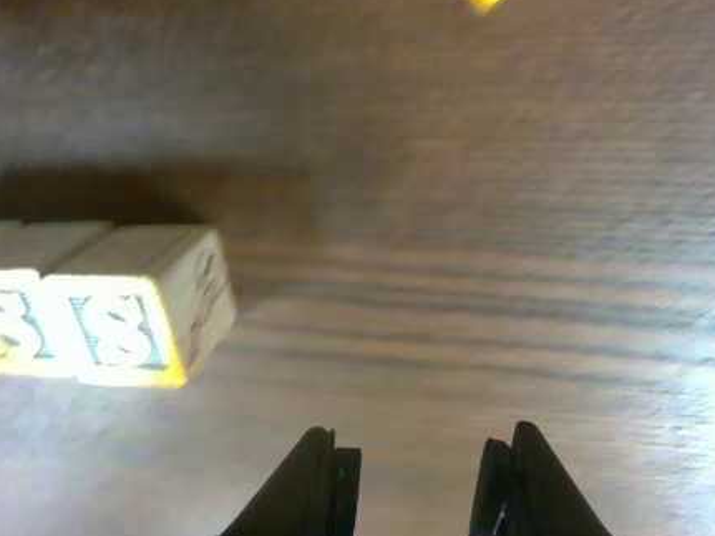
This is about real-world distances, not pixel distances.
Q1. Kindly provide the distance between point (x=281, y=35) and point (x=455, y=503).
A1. ~15.1 cm

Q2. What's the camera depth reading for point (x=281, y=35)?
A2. It's roughly 12.1 cm from the lens.

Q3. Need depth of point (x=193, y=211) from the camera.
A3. 14.8 cm, roughly.

